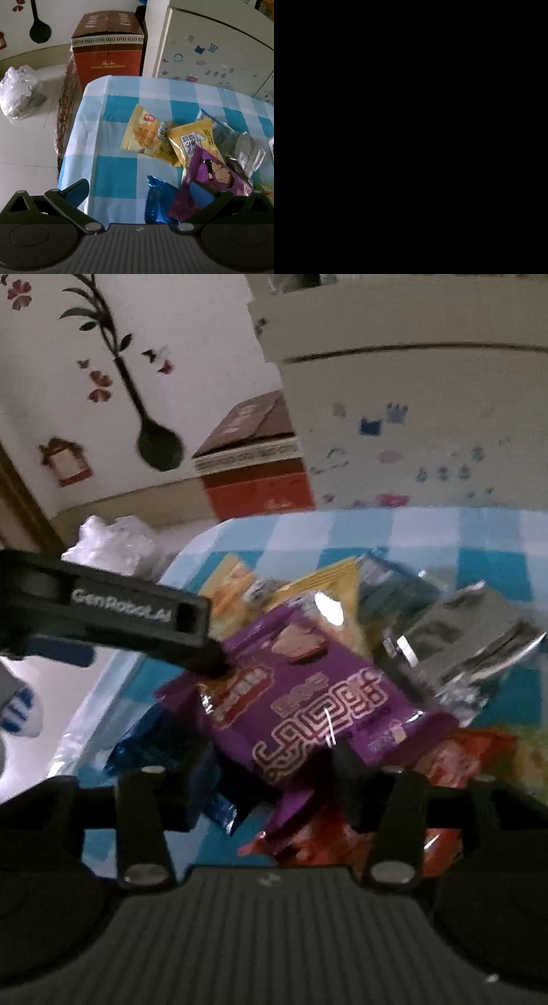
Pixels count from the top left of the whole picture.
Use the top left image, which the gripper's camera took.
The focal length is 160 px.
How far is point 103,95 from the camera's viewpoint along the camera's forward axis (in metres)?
0.261

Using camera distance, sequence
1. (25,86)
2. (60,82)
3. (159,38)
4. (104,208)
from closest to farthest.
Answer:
(104,208) < (159,38) < (25,86) < (60,82)

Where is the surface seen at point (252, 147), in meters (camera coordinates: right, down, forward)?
(0.184, 0.014, 0.201)

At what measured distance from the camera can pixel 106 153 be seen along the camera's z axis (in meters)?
0.210

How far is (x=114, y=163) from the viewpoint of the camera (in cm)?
20.4

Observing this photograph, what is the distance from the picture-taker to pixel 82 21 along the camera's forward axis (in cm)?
41.3

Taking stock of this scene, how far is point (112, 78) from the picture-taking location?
281mm

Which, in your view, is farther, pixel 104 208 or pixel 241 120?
pixel 241 120

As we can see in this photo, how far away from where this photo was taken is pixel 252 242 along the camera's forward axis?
0.039m

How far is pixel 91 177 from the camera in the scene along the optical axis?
191 millimetres

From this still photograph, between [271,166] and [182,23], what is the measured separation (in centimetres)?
30.2

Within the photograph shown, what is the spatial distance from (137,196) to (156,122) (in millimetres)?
99

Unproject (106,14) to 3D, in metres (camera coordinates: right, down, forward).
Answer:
(-0.113, -0.442, 0.433)

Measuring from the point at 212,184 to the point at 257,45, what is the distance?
0.906ft

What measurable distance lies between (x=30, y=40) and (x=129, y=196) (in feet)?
2.882

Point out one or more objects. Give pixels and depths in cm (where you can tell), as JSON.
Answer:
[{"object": "plastic bag", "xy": [18, 91], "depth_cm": 44.7}, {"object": "blue snack packet", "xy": [159, 202]}, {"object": "red carton", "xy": [109, 52], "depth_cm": 41.2}, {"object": "blue-checked table", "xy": [115, 169], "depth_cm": 20.1}, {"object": "silver packet", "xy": [248, 153], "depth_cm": 19.3}, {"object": "purple snack packet", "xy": [214, 181], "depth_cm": 14.5}]

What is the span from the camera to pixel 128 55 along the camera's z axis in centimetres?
42.6

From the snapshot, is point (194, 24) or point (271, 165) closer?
point (194, 24)
